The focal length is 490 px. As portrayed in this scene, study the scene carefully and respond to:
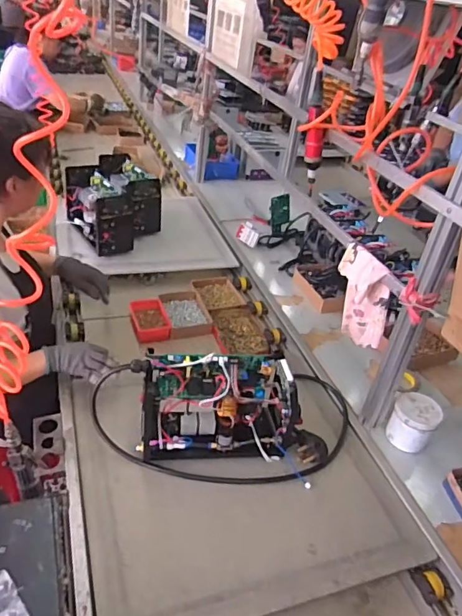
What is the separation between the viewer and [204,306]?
1531mm

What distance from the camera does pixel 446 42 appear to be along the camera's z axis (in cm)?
160.0

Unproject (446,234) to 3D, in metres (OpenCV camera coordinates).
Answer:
(0.374, -0.128, 0.853)

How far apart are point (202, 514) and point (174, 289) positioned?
2.876ft

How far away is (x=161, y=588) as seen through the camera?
0.795 metres

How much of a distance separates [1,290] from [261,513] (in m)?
0.690

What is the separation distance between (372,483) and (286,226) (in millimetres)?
1141

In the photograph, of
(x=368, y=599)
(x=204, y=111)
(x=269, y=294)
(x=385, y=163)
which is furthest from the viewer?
(x=204, y=111)

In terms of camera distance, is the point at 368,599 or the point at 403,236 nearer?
the point at 368,599

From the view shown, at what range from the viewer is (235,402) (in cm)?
97.8

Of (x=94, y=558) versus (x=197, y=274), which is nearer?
(x=94, y=558)

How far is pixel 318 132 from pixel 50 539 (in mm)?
1016

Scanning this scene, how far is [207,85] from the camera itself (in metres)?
2.064

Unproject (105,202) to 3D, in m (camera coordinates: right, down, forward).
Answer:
(-0.384, -0.323, 1.501)

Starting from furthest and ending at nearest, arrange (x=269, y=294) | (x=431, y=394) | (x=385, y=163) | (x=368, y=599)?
1. (x=269, y=294)
2. (x=431, y=394)
3. (x=385, y=163)
4. (x=368, y=599)

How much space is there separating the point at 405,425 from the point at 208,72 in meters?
1.649

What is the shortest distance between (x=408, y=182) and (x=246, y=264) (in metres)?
0.824

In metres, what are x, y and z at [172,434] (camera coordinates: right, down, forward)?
(-0.117, 0.251, 0.974)

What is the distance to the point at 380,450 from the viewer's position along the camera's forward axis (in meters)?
1.064

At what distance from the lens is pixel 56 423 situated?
3.348 feet

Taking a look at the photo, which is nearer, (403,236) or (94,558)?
(94,558)

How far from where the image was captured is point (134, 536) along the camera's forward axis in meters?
0.853

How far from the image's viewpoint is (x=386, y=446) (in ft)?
3.561
